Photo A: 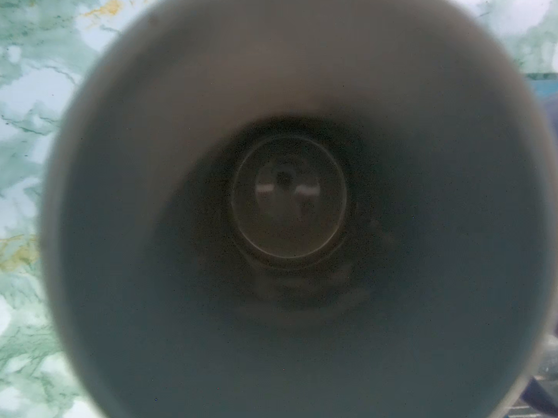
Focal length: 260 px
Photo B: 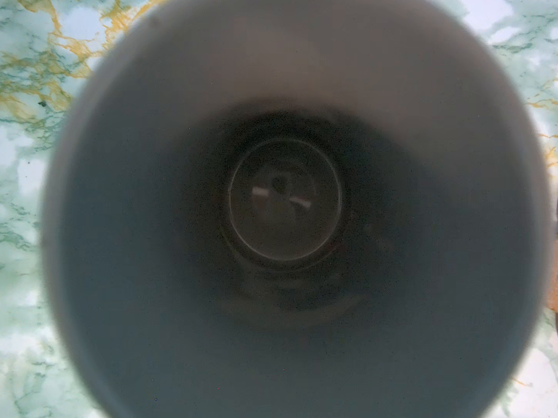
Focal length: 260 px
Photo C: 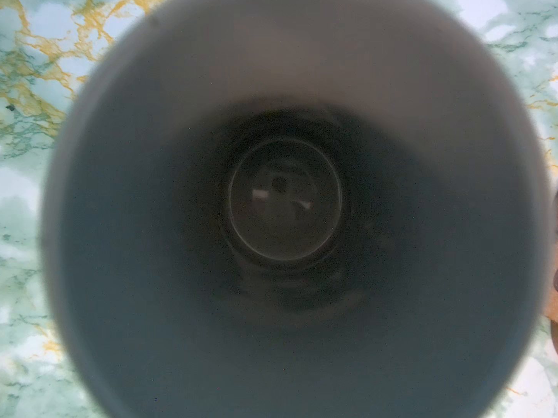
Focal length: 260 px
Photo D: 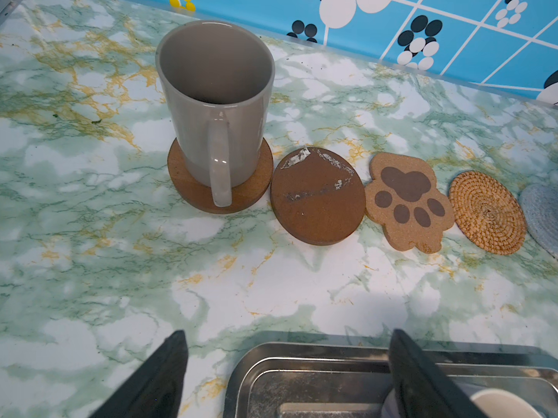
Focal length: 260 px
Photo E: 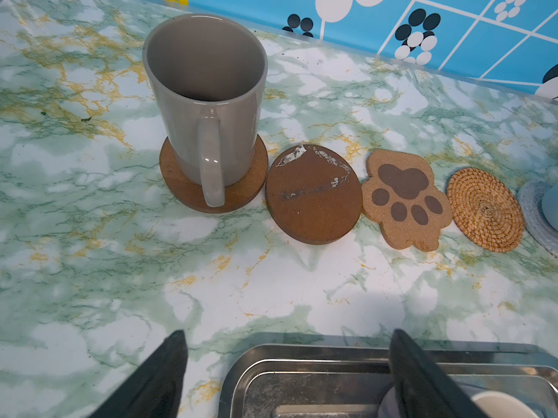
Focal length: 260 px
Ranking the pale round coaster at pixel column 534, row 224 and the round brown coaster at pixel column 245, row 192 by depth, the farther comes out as the pale round coaster.
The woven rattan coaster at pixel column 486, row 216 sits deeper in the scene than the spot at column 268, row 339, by 3.3 in.
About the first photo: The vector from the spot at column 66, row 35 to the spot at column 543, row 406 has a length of 10.9 in.
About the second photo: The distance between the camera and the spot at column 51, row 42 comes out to 6.9 in.
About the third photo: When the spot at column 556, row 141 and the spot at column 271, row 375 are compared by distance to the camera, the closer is the spot at column 271, row 375.
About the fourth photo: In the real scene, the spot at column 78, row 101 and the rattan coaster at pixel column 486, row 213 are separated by 19.8 in, point to point.
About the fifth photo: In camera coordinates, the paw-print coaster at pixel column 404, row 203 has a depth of 11.8 in.
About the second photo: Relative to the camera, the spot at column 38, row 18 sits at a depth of 6.9 in.
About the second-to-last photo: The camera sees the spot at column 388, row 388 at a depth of 9.3 in.
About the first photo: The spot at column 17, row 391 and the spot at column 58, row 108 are 6.3 in apart.
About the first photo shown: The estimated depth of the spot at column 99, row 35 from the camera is 5.6 in.
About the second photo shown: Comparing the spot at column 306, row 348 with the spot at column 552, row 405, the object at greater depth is the spot at column 552, row 405.
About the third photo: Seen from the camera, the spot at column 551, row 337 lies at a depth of 6.7 in.
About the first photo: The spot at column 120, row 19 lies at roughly 5.5 in from the camera.
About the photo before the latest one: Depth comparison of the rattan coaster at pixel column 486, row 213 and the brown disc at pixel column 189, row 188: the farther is the rattan coaster.
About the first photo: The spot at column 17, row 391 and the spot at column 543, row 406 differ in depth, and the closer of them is the spot at column 543, row 406.
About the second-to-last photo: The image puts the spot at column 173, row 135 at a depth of 11.6 in.
